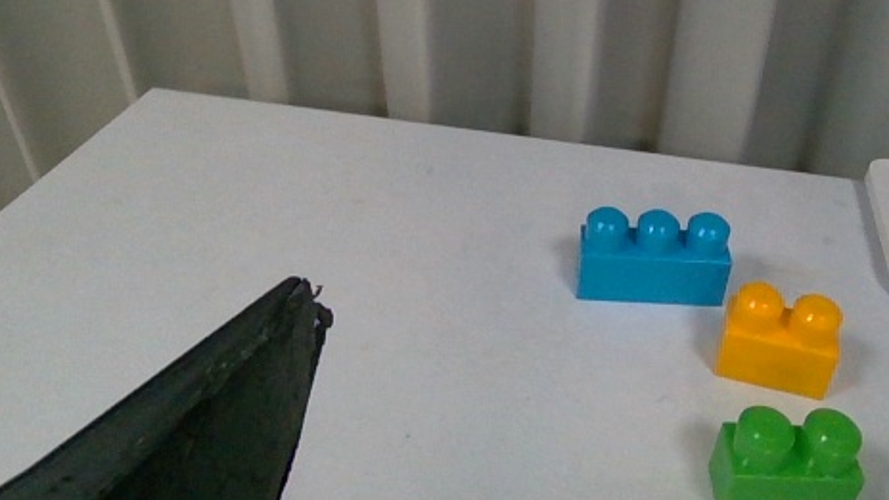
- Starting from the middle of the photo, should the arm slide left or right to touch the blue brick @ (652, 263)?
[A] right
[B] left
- A
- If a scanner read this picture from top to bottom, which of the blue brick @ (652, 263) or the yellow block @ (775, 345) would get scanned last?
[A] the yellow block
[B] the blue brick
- A
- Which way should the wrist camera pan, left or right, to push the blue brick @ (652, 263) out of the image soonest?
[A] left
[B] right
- A
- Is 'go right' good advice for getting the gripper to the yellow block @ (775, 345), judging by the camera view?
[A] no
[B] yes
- B
